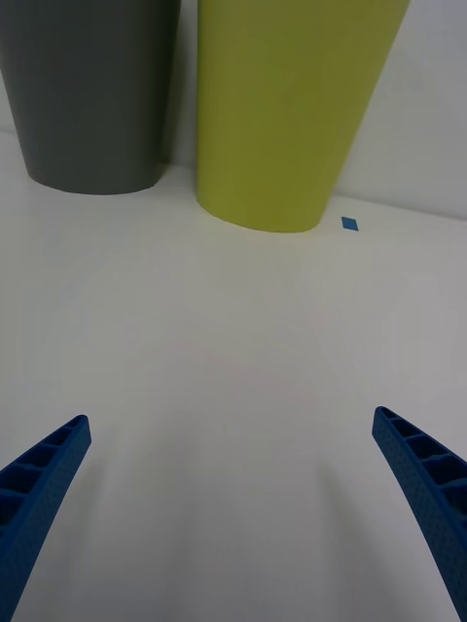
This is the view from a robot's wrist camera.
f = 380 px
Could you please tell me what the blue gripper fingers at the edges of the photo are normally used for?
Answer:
They are normally used for grasping and holding objects.
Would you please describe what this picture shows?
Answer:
Two blue gripper fingers reach in over a plain white surface, with a dark gray container, a yellow-green container and a small blue mark near the back.
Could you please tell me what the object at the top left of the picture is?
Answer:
A dark gray bin-like container
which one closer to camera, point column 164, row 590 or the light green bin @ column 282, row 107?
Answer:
point column 164, row 590
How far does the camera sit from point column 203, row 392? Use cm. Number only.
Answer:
22.1
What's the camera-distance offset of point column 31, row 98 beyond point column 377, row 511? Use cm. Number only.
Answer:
17.7
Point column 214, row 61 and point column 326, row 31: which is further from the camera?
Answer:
point column 214, row 61
